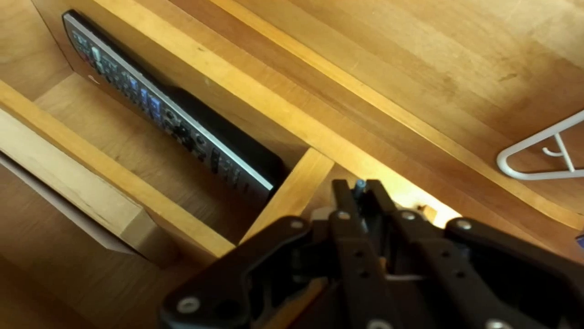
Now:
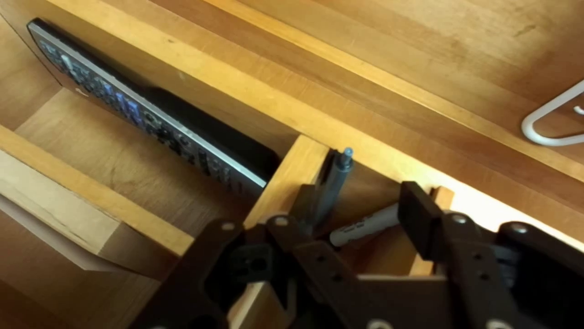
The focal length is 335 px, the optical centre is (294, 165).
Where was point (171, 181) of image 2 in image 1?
[173, 174]
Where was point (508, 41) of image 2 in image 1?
[492, 84]
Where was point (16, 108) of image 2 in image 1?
[28, 87]
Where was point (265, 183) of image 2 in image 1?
[273, 186]
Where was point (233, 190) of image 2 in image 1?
[238, 189]
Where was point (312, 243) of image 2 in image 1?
on the gripper
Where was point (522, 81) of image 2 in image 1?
[501, 120]
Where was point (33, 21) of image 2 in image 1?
[68, 12]
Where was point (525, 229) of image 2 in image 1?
on the gripper
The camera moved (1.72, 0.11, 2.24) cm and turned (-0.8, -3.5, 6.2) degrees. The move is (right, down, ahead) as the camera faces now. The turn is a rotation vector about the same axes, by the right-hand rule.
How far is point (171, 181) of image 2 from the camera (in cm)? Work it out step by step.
Match in image 1: (173, 174)
Lens distortion: small
Without the rotation = (173, 174) rotated by (0.8, 3.5, -6.2) degrees = (197, 181)
Shift in x = 197 − 171 = 26 px
Pixels from centre = 197 − 294 = -97 px
Depth = (focal length × move right − pixels from centre × move ahead) ÷ shift = (335 × 1.72 − (-97) × 2.24) ÷ 26 = (576.2 − (-217.28)) ÷ 26 = 793.48 ÷ 26 = 30.5 cm
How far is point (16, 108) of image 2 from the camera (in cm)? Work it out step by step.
Match in image 1: (28, 87)
Lens distortion: small
Without the rotation = (28, 87) rotated by (0.8, 3.5, -6.2) degrees = (53, 113)
Shift in x = 53 − 16 = 37 px
Pixels from centre = 53 − 294 = -241 px
Depth = (focal length × move right − pixels from centre × move ahead) ÷ shift = (335 × 1.72 − (-241) × 2.24) ÷ 37 = (576.2 − (-539.84)) ÷ 37 = 1116.04 ÷ 37 = 30.2 cm
